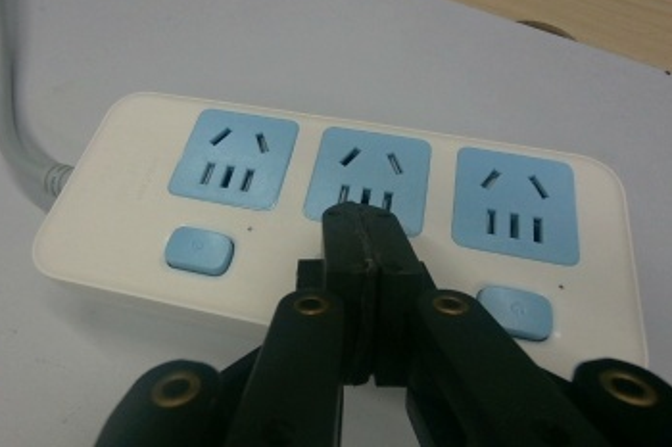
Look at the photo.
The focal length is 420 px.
Question: With x growing to the right, is centre_x minus the power strip's x greater than zero?
Answer: Yes.

Question: Swinging the camera to the right, is the power strip lost from view later or earlier than the middle of the current shot?
Answer: Earlier.

